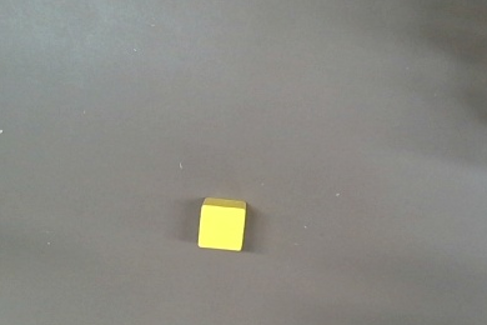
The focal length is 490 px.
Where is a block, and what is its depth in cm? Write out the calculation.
Location: (224, 226)
Edges: (220, 249), (225, 199)
Apparent span = √((225 - 220)² + (249 - 199)²) = 50 px
Physical span ≈ 5.9 cm
Depth = focal length × physical span / apparent span = 490 × 5.9 / 50 = 57.8 cm
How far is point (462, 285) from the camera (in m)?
0.605
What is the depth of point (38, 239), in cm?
60.8
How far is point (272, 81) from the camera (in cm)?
56.7
